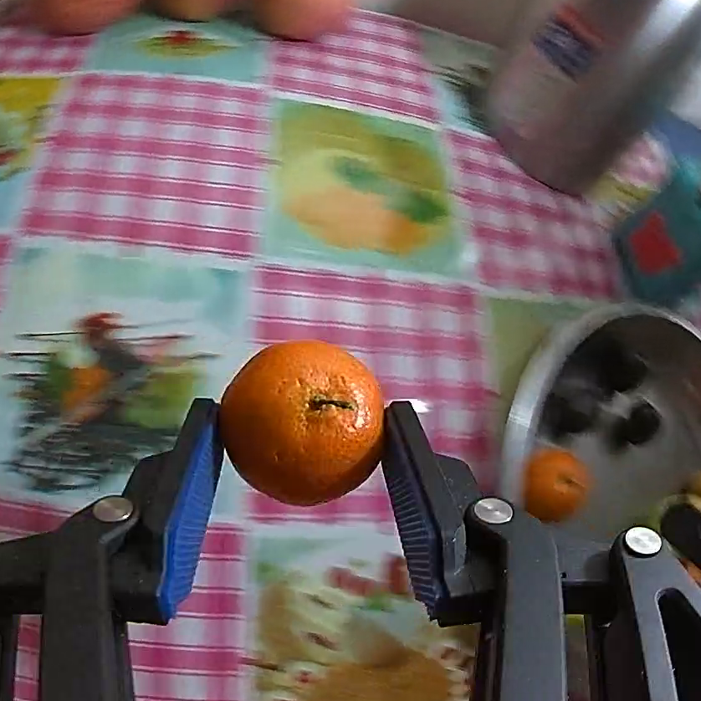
How wide should I open the fingers to get around the orange tangerine? No need to be exact.
Answer:
Maybe 4 centimeters.
Give an estimate of the distance between the orange tangerine located at (301, 421) and the steel bowl located at (537, 400). No need to be exact.
Answer:
16 centimeters or so.
Which has the larger distance to the camera, the orange tangerine or the steel bowl?
Answer:
The steel bowl is deeper.
